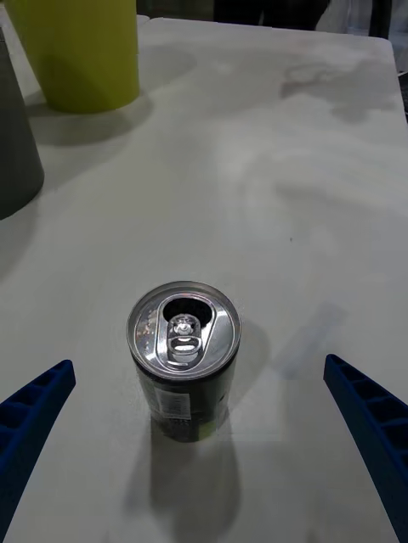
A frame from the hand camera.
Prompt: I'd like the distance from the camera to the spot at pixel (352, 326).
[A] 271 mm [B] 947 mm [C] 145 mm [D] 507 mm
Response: A

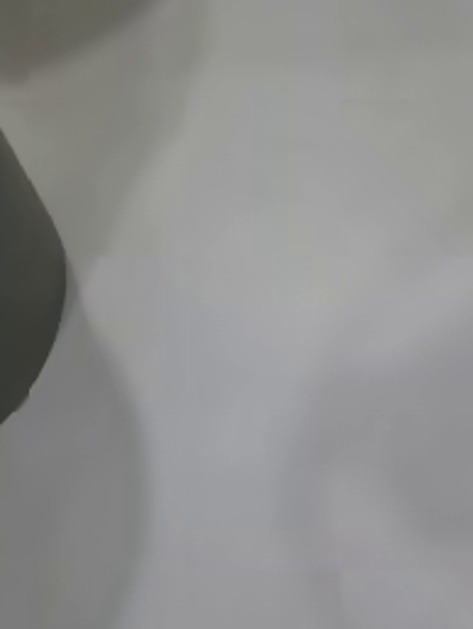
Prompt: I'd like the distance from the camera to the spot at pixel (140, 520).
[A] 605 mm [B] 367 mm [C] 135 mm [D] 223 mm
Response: B

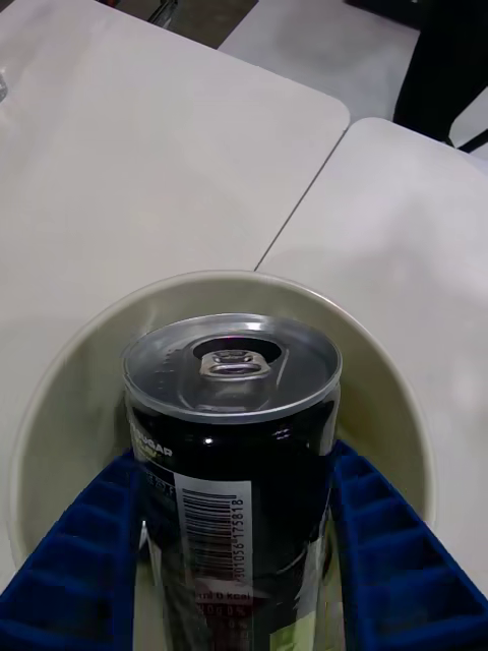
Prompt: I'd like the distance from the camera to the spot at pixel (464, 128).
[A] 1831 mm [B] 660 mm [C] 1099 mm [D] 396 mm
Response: C

